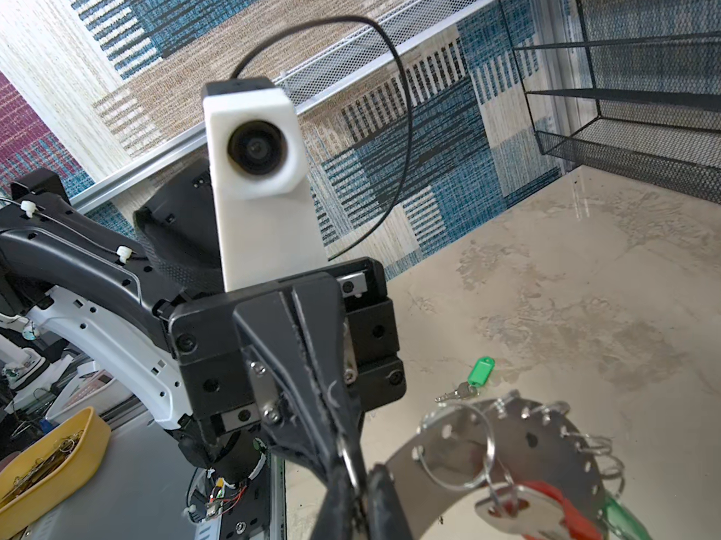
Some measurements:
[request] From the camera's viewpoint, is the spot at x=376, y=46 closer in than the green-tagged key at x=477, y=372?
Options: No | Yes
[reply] No
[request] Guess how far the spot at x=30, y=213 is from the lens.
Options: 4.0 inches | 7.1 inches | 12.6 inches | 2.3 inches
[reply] 12.6 inches
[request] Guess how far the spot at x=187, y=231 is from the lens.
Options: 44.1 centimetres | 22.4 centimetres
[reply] 22.4 centimetres
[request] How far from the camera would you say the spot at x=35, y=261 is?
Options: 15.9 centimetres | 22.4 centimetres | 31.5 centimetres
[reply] 31.5 centimetres
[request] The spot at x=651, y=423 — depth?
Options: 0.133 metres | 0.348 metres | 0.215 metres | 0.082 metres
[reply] 0.348 metres
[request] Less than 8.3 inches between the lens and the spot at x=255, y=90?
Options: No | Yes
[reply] Yes
